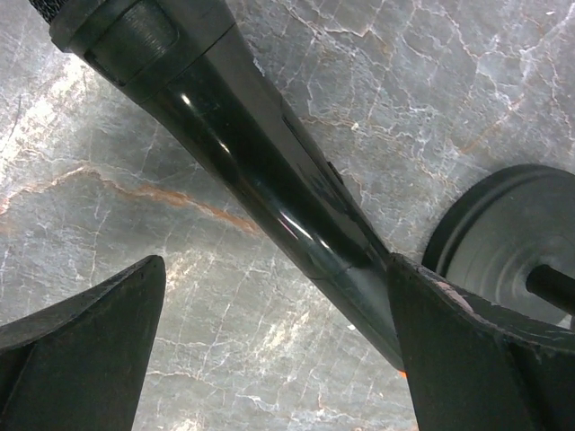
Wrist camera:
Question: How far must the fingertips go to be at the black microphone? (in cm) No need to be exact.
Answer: 8 cm, roughly.

